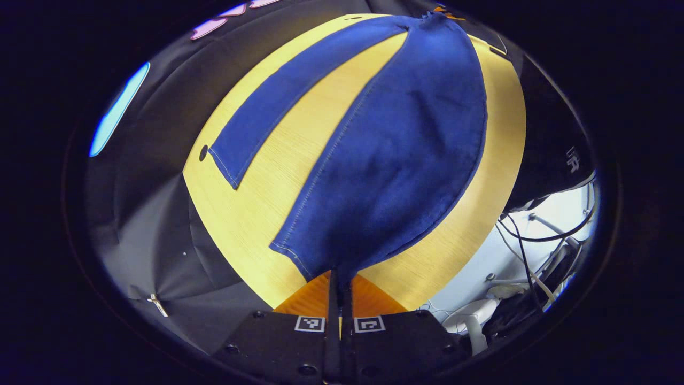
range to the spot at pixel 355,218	0.184 metres
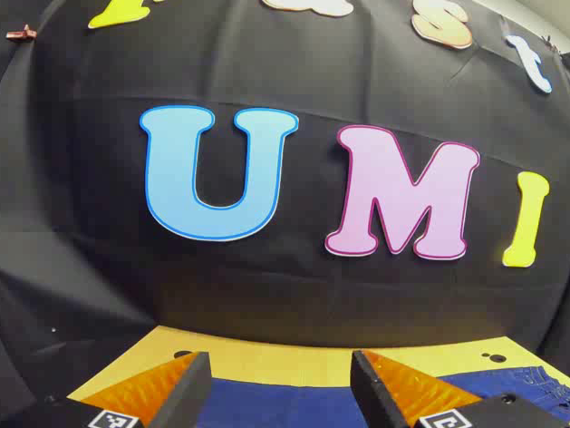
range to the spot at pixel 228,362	0.585 metres
